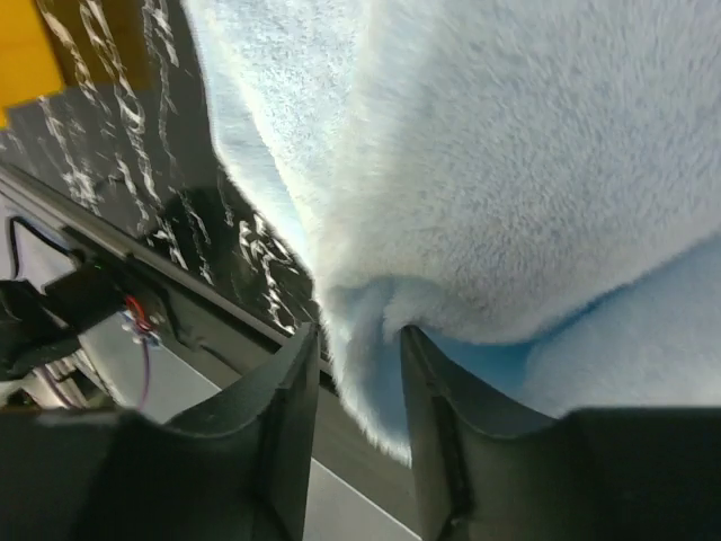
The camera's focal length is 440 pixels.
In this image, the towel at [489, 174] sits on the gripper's right.
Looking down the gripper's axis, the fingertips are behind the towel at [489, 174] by 1.0 inches.
